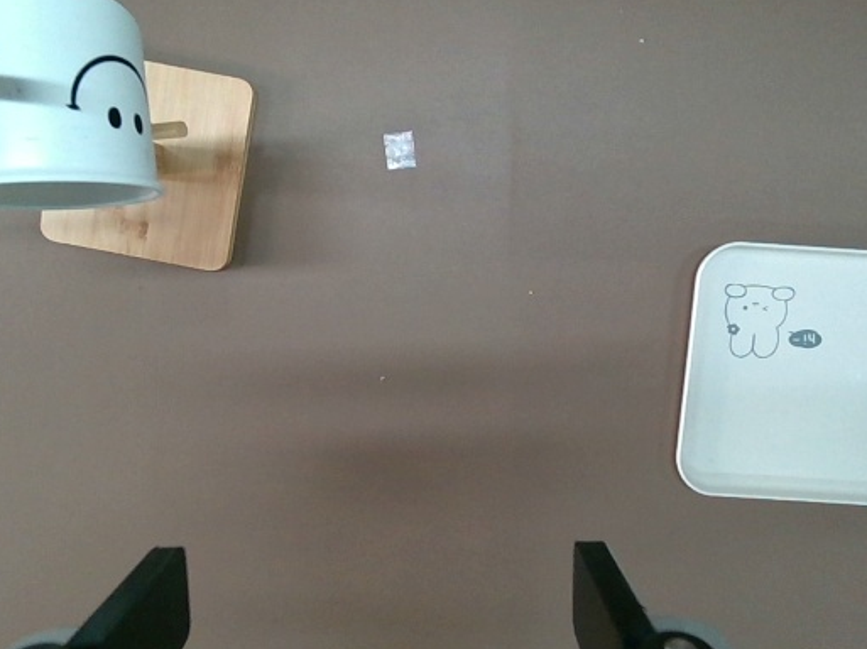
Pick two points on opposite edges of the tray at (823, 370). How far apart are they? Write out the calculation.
Real size ≈ 22.2 cm
Opposite edges: (817, 501), (833, 248)
Apparent size = √((833 - 817)² + (501 - 248)²) = 254 px
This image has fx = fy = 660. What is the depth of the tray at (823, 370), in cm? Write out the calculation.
Depth = focal length · real size / apparent size = 660 · 22.2 / 254 = 57.7 cm
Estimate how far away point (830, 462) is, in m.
0.57
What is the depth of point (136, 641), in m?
0.12
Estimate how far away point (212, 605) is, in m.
0.59
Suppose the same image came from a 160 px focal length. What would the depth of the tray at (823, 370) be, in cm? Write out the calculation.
Depth = focal length · real size / apparent size = 160 · 22.2 / 254 = 14.0 cm
